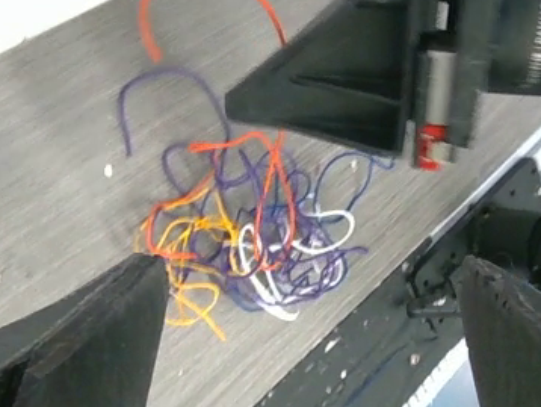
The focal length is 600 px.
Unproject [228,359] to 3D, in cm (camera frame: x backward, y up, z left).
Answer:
(-40.2, -10.4, 2.7)

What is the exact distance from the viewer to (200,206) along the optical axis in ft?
1.253

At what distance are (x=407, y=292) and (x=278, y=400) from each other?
0.142m

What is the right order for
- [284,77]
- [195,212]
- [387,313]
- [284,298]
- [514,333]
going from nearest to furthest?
[514,333]
[284,77]
[195,212]
[284,298]
[387,313]

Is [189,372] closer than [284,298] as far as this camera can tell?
Yes

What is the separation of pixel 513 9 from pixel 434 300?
0.341m

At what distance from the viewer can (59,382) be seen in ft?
0.302

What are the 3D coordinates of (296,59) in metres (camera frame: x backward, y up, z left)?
(-0.235, 0.057, -0.011)

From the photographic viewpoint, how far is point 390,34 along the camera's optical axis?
21.5cm

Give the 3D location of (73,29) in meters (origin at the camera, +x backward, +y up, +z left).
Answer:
(-0.333, 0.095, 0.107)

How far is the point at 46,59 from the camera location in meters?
0.327

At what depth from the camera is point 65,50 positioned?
0.332 metres

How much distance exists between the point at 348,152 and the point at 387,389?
0.653 ft

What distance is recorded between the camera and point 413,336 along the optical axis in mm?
497

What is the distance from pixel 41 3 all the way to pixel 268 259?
0.205m

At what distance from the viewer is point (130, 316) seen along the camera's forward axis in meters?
0.124

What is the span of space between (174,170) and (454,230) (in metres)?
0.262

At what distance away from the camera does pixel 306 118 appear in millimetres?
250

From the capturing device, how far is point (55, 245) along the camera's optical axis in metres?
0.337

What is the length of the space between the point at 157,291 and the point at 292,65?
12.5 centimetres

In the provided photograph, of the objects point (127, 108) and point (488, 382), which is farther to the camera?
point (127, 108)

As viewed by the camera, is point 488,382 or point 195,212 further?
point 195,212

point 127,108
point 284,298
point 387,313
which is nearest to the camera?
point 127,108
